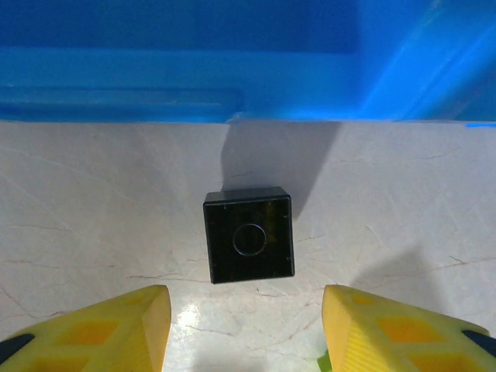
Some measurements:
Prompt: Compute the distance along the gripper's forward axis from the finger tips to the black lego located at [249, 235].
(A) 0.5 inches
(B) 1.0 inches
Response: (B) 1.0 inches

